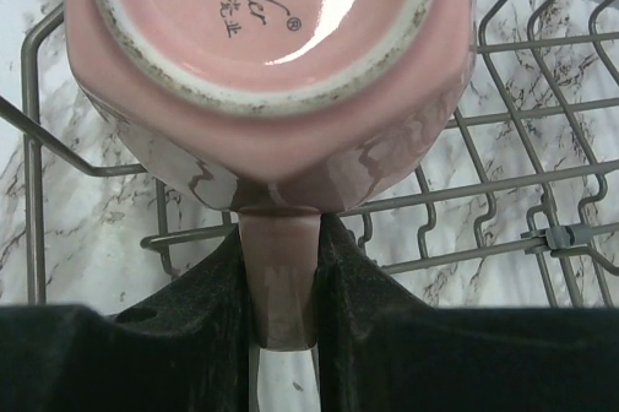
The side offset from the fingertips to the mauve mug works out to 0.001 m left.
